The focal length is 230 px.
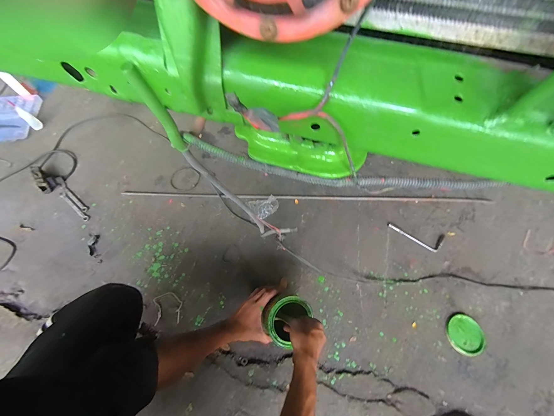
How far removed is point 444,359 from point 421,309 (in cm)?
12.2

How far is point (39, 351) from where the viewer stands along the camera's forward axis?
36.2 cm

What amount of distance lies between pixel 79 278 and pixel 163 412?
432 millimetres

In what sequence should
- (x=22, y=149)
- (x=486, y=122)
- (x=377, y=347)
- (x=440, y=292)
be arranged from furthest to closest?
(x=22, y=149), (x=440, y=292), (x=377, y=347), (x=486, y=122)

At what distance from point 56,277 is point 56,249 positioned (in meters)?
0.092

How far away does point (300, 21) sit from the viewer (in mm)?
119

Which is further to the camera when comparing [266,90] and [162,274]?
[162,274]

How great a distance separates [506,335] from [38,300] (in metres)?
1.291

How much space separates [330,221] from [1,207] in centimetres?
111.1

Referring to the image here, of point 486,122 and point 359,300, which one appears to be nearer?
point 486,122

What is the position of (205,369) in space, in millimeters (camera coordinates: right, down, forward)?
(-174, 396, 571)

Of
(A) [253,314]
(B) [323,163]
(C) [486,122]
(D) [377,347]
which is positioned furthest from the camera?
(D) [377,347]

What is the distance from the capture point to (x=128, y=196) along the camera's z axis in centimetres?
79.7

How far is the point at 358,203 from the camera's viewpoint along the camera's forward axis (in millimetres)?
803

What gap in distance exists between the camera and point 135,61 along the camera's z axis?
0.612 feet

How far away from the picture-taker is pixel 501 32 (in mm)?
161

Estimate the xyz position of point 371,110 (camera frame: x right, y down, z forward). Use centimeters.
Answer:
(7.0, -7.2, 17.3)

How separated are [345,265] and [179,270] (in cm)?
49.7

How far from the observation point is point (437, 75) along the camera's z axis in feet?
0.572

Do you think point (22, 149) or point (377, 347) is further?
point (22, 149)

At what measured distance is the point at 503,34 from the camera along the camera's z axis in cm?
16.2

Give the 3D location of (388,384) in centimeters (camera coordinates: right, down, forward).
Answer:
(27.3, 43.2, 57.1)

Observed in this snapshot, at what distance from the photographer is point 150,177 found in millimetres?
840
